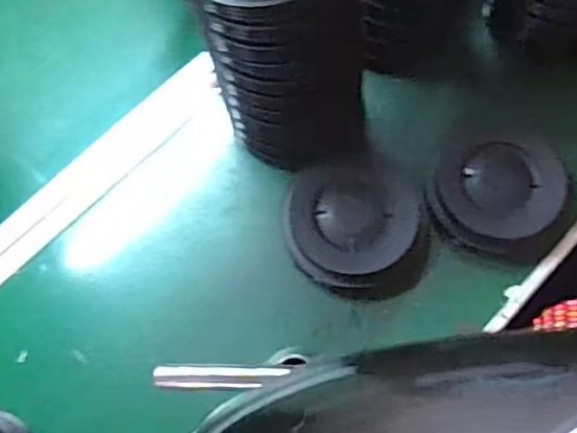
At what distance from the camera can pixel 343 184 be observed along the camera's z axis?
1.840 feet

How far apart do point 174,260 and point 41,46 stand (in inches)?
10.51

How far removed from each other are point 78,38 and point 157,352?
1.078 feet

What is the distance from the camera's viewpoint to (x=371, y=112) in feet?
1.953

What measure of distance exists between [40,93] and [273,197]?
0.843 ft

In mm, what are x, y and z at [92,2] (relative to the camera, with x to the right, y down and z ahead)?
(-199, -218, 661)

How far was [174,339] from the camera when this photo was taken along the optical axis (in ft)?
1.792

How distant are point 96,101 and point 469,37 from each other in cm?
37.1

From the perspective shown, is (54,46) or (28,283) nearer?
(28,283)

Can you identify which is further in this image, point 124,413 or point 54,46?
point 54,46

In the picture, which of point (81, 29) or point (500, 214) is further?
point (81, 29)

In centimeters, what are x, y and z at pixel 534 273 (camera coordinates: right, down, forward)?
(21.0, 4.9, 54.7)

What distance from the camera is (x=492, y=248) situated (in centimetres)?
54.3

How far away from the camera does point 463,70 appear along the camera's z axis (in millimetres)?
617

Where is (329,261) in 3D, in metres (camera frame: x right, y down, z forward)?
(0.035, 0.039, 0.547)

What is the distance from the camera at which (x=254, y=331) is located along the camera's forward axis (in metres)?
0.547

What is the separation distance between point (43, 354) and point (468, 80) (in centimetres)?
45.5

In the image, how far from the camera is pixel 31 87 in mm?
637

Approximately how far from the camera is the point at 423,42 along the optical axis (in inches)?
23.81

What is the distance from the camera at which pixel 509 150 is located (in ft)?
1.868

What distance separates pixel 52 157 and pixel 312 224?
26.7 centimetres
